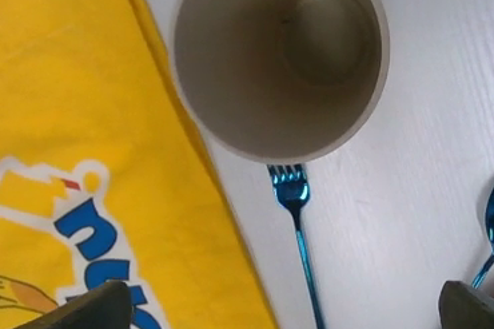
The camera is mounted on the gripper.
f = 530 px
### Does hugging the right side of the frame give less or more clearance from the yellow cloth at (43, 171) than hugging the left side?
more

### Would turning the camera left swing it away from or toward the yellow cloth at (43, 171)?
toward

